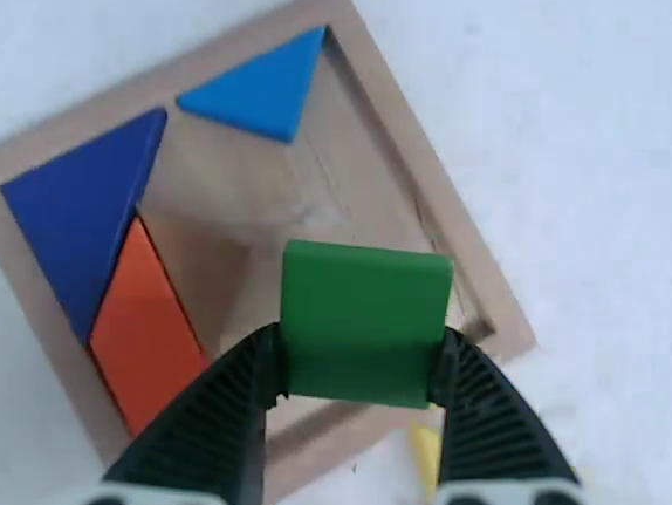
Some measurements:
- Give the pixel coordinates of a green square. Write skip for anything that's not in the picture.
- x=363, y=320
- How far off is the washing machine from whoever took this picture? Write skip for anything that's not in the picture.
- skip
- What's the distance to the square wooden tray seen at x=388, y=89 from the camera position? Write skip for anything that's not in the picture.
- 159 mm
- Tell me the distance between the point at x=358, y=79 and the point at x=663, y=398.
- 139 mm
- camera to the dark blue triangle distance pls
Write skip for anything that's not in the picture.
- 152 mm
- Can the camera see the light blue triangle right now?
- Yes
- Work out how far the point at x=313, y=16 is from the point at x=321, y=57.
- 11 mm
